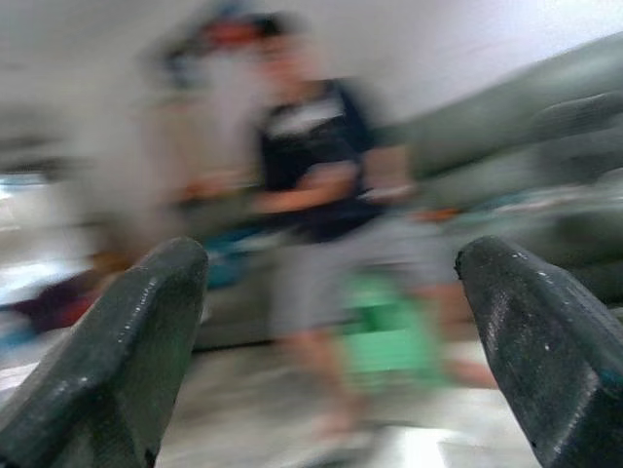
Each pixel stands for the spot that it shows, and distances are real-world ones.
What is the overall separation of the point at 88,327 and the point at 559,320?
7.8 centimetres

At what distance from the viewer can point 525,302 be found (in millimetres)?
73

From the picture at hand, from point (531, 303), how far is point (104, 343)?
0.073m

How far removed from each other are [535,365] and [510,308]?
11 mm

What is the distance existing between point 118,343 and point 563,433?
2.89 inches

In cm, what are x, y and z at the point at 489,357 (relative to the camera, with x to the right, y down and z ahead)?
(4.0, 2.9, 8.6)

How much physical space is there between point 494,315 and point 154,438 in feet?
0.239

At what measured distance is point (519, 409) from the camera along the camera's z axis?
0.246ft

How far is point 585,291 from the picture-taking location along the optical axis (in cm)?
7.1

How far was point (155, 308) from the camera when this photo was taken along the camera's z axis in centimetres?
6.9

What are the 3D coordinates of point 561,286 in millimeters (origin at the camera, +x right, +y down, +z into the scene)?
(46, 10, 70)

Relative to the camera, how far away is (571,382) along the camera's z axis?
2.45 inches

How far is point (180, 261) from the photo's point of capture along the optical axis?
0.272ft

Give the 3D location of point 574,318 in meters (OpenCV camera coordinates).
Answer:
(0.044, 0.015, 0.064)

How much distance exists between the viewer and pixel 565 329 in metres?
0.064

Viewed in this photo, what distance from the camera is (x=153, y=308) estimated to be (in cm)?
6.8

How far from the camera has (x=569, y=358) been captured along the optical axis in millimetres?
63

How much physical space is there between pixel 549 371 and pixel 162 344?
0.069m
